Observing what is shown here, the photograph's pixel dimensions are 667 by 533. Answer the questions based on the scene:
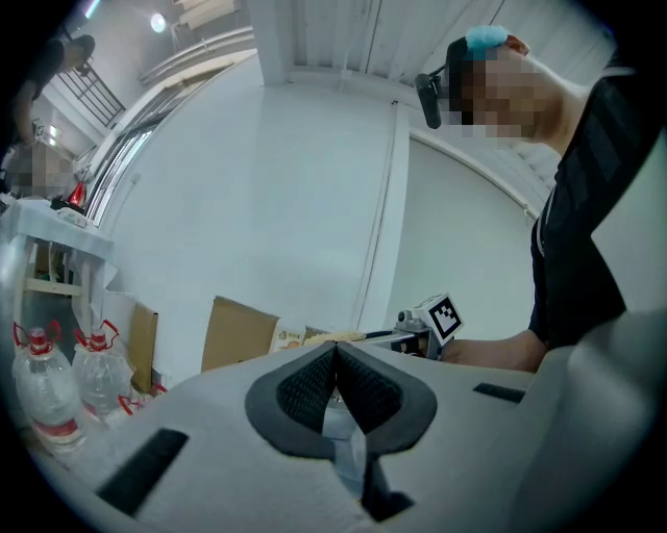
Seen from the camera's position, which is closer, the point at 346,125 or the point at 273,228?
the point at 273,228

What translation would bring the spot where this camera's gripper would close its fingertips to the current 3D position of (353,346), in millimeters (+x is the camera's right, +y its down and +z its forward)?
(5, 1, -13)

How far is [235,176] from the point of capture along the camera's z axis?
68.6 cm

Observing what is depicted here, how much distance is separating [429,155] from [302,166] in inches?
46.09

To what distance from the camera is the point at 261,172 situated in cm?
69.9

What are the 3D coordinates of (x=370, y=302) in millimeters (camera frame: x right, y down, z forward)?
(145, 149, 602)

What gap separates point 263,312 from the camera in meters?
0.57

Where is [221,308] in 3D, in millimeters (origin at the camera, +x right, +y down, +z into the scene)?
(-460, 181, 554)

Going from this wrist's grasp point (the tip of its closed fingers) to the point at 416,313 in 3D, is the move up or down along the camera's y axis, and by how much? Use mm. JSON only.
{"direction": "down", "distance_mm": 29}

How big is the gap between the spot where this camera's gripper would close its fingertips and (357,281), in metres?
0.53

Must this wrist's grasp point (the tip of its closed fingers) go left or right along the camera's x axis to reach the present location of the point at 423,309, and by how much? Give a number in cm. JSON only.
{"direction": "right", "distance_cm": 12.8}

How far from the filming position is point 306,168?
719 millimetres

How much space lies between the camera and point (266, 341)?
1.771 feet

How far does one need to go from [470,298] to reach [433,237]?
0.52 meters

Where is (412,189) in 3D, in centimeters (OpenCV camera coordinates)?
(56.4, -54.0, 100.2)

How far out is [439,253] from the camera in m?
0.93

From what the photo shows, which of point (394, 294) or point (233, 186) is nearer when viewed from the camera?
point (233, 186)

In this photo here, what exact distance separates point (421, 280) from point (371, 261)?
465mm

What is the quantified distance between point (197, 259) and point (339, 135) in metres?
1.02

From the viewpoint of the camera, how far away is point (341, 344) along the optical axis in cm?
9.9

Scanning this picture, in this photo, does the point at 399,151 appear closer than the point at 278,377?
No

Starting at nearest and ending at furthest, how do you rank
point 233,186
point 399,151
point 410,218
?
point 233,186, point 399,151, point 410,218

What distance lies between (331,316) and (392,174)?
758 mm

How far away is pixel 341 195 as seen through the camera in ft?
2.29

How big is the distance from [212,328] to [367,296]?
66.0cm

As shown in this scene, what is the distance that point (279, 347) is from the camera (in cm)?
43.7

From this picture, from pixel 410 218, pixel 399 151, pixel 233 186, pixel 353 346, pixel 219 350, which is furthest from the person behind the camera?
pixel 410 218
